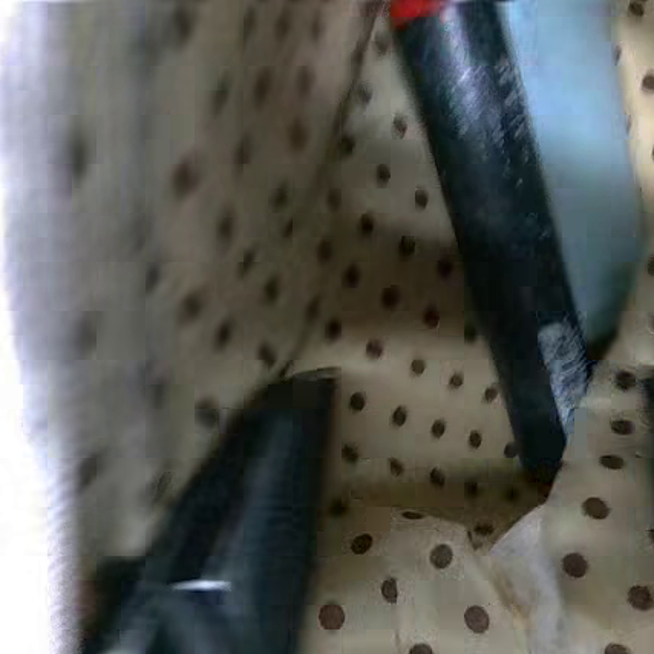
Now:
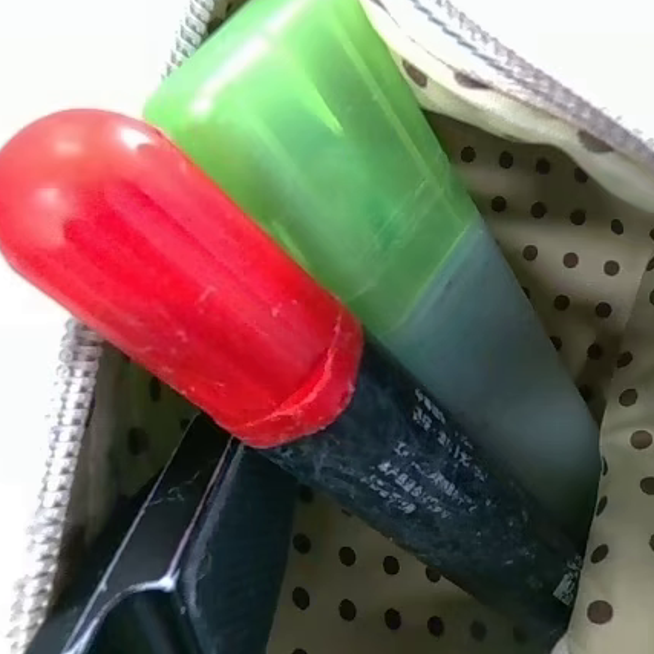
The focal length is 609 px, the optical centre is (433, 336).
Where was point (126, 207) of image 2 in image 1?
out of view
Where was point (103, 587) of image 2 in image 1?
moved
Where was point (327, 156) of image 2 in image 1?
out of view
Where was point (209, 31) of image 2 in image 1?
out of view
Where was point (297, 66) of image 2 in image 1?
out of view
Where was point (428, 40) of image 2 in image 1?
out of view
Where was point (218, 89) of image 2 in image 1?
out of view
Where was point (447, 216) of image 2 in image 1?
out of view
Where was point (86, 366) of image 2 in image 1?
out of view
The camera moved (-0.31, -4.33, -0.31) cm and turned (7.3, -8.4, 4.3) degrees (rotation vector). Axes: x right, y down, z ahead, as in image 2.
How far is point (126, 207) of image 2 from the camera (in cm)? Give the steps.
Match in image 1: out of view, so can't triangulate
Depth by eye: about 5.0 cm
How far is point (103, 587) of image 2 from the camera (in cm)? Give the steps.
Match in image 1: it moved, so can't triangulate
Depth by eye: about 5.7 cm
